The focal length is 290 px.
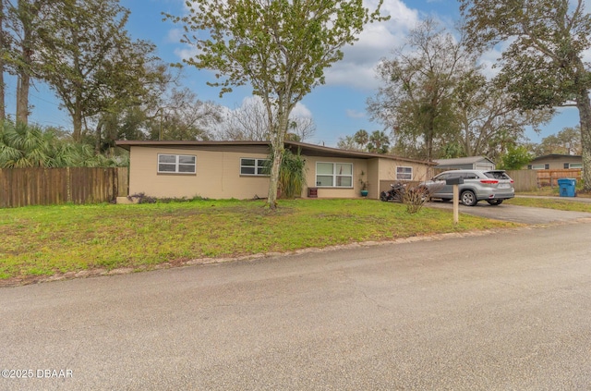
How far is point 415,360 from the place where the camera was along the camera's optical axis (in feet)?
7.12

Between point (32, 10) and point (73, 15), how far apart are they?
5.63ft

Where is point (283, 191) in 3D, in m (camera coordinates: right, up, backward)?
(-0.62, 0.18, -14.34)

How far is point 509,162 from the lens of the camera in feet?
89.0

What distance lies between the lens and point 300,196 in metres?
15.2

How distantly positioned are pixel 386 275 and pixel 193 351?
2.81 metres

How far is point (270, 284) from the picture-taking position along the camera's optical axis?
383 cm

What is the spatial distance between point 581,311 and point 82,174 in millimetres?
15363

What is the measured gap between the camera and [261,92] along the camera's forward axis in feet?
34.2

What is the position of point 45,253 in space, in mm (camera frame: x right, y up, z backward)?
(-4327, -1008, -5031)

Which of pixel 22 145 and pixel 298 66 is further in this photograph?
pixel 22 145

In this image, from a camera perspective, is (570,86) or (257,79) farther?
(570,86)

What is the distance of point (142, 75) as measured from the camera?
19656 millimetres

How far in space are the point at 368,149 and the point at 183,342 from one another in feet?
118

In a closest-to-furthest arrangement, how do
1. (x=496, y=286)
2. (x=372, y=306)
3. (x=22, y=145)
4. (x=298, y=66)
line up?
(x=372, y=306) → (x=496, y=286) → (x=298, y=66) → (x=22, y=145)

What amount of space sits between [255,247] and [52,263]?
10.6 feet

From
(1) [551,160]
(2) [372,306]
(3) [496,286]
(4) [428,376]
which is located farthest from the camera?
(1) [551,160]

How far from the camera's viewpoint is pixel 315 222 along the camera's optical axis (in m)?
8.00

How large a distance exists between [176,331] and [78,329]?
0.91 m

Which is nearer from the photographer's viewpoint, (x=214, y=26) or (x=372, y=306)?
(x=372, y=306)

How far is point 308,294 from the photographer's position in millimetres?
3479

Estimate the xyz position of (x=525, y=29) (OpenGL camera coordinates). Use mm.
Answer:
(13696, 9881, -17266)

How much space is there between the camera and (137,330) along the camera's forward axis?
2.63m
